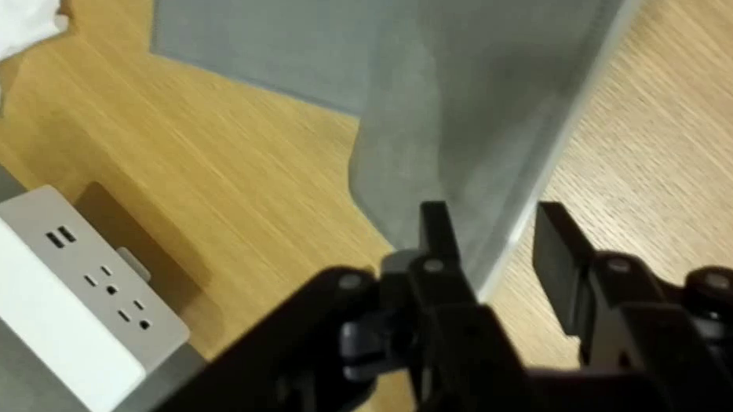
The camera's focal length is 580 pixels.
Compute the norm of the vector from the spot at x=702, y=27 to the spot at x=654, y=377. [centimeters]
Approximately 22.8 cm.
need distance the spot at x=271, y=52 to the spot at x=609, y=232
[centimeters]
Approximately 21.1 cm.
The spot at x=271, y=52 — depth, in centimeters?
Approximately 32.3 cm.
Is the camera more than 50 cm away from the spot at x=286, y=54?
Nope.
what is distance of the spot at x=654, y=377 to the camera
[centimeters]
Approximately 8.6 cm.
